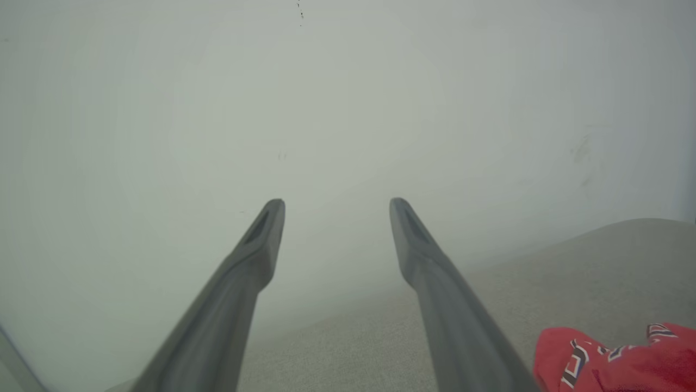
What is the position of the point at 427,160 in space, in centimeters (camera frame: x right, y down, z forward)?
(17.8, -5.9, 58.7)

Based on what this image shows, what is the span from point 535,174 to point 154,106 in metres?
0.84

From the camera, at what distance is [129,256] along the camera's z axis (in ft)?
1.69

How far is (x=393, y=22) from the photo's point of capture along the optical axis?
520 millimetres

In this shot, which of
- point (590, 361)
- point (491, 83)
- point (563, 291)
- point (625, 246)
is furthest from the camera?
point (491, 83)

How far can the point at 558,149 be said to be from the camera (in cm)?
64.5

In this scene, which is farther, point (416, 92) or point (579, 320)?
point (416, 92)

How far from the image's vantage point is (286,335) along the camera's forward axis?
1.348 feet

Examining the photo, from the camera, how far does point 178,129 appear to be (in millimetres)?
487

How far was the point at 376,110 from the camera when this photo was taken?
21.52 inches

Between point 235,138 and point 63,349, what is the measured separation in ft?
1.94

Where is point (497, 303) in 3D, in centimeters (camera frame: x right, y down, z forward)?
(21.5, 16.6, 37.1)

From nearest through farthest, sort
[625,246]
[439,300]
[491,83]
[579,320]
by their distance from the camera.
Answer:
1. [439,300]
2. [579,320]
3. [625,246]
4. [491,83]

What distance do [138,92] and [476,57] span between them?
2.184ft

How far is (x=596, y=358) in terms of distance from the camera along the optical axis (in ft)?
0.67

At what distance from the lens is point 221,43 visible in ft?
1.55

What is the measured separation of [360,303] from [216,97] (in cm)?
53.3

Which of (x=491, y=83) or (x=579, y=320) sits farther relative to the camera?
(x=491, y=83)

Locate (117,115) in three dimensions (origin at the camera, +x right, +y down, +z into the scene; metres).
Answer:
(-0.410, -0.128, 0.463)

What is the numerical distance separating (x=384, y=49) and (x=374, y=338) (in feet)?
1.67

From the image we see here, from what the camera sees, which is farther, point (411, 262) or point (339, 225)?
point (339, 225)

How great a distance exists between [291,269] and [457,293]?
0.56 metres

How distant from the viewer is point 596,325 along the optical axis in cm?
29.7
